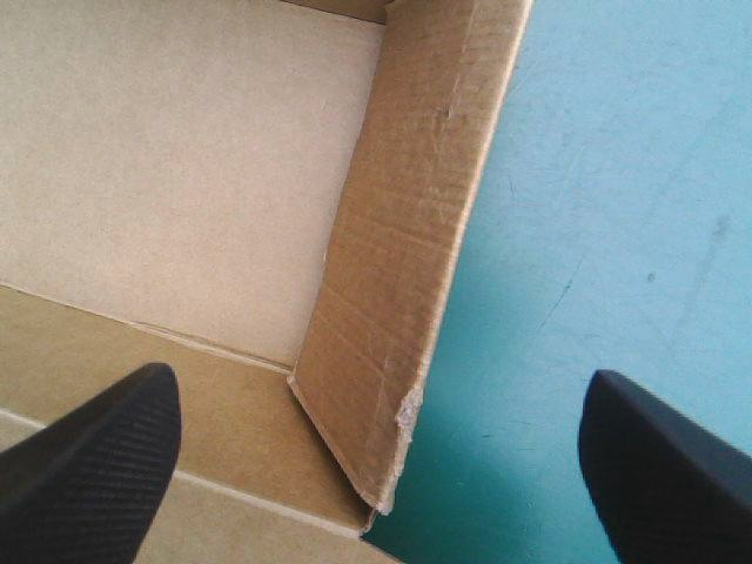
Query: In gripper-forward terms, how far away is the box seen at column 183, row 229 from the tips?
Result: 17.4 centimeters
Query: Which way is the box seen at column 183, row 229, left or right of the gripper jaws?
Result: left
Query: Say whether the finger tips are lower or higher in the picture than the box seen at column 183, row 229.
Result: lower
